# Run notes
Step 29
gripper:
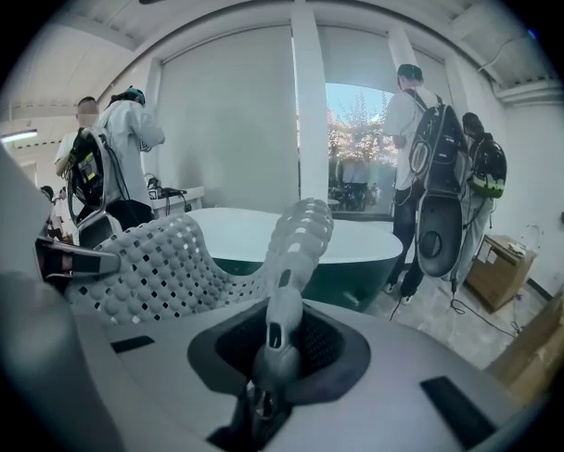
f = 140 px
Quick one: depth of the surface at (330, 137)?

1.011 m.

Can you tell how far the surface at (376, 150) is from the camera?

0.995 m.

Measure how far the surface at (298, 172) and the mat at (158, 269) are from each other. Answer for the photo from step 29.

1.108 m.

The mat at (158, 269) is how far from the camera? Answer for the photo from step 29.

0.200 m.

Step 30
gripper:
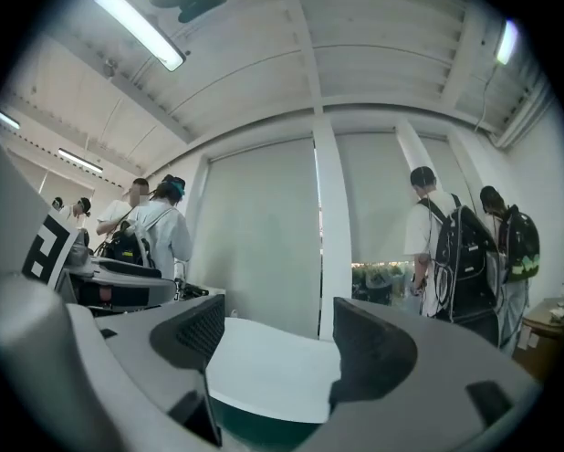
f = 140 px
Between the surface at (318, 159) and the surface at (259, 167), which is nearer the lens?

The surface at (318, 159).

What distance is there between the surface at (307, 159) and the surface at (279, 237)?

0.850 m.

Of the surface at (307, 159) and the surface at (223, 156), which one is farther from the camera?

The surface at (223, 156).

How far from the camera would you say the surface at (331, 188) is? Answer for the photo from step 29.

1.290 m.

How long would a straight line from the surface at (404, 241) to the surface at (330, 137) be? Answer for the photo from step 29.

0.959 m.

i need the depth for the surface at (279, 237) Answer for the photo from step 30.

1.216 m.

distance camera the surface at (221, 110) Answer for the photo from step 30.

1.290 m.

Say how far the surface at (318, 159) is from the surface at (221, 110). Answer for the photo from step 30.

1.324 m.

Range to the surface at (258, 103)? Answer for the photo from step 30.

1.257 m.

